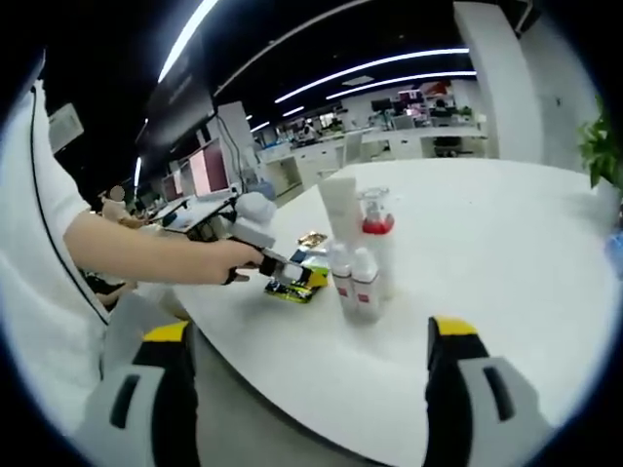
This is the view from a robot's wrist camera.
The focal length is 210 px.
1. The spot at (370,170) or the spot at (355,285): which one is farther away from the camera? Return JSON.
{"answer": "spot at (370,170)"}
2. Find the depth of the spot at (192,125). Report lengths in cm. Return JSON.
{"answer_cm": 56.3}
3. I need to know which of the spot at (249,75) and the spot at (313,347) is farther from the camera. Return JSON.
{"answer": "spot at (249,75)"}
4. For this image, is the camera closer to the spot at (349,348) or not, when compared with the spot at (400,172)? Return JSON.
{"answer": true}
5. I'm wondering how far the spot at (355,285) is from the spot at (249,75). Report lengths in cm. Return JSON.
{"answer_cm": 463.0}
